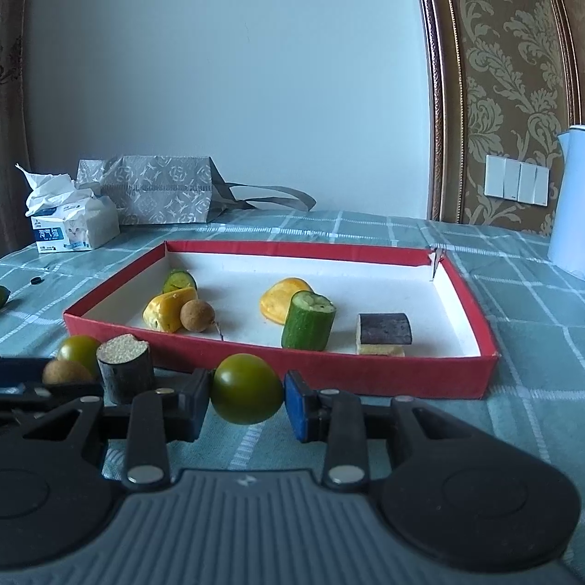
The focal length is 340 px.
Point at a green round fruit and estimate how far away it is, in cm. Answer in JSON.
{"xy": [246, 389], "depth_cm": 13.3}
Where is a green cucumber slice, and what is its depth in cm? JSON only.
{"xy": [179, 280], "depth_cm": 30.4}
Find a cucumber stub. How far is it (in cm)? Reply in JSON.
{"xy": [308, 322], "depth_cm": 23.4}
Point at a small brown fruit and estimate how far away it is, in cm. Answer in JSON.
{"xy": [196, 315], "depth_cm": 26.3}
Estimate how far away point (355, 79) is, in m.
0.644
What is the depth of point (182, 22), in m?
0.690
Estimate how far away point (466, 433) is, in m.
0.063
